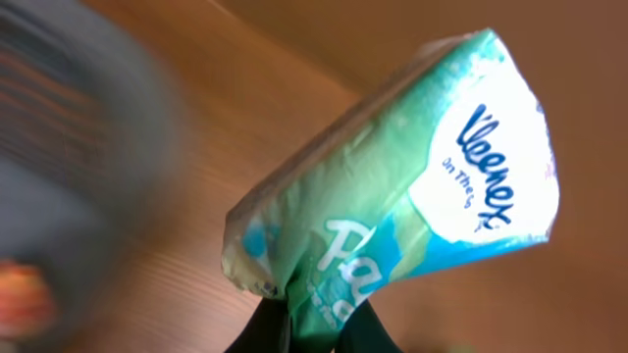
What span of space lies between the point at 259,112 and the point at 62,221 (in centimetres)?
27.4

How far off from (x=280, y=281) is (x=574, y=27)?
0.49 m

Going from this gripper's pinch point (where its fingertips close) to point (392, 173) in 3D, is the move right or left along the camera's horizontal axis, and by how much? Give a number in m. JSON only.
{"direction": "right", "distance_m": 0.017}

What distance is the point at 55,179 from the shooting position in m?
0.35

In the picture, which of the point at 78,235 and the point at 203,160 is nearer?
the point at 78,235

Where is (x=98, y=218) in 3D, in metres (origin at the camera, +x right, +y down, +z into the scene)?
(-0.240, 0.045, 0.350)

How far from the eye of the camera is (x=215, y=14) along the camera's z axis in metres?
0.50

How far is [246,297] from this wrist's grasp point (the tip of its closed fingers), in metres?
0.32

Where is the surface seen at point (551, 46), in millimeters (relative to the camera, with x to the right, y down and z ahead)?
(305, -169, 406)

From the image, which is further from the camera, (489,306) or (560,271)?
(560,271)

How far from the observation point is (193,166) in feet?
1.35

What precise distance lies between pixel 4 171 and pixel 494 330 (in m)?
0.69

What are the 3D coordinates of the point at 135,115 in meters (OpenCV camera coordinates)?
(-0.229, -0.080, 0.404)

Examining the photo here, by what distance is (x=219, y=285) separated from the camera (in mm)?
376

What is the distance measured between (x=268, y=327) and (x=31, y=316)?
0.37 metres

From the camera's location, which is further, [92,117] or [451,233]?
[92,117]

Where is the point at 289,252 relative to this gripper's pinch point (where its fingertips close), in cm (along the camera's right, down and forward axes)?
(-0.5, -1.7, -2.5)

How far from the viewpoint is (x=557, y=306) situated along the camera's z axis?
0.59 meters

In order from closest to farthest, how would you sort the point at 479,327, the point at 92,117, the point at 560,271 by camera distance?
1. the point at 92,117
2. the point at 479,327
3. the point at 560,271

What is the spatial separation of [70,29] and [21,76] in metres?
0.09

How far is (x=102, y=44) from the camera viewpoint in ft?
1.37

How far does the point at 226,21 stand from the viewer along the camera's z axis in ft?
1.67

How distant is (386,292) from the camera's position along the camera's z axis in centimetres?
46.0

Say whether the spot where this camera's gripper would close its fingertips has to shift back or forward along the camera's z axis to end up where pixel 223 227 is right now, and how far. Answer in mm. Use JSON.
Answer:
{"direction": "forward", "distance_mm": 304}

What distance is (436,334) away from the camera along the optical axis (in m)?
0.47

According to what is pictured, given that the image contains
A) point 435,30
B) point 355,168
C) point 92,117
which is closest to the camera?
point 355,168
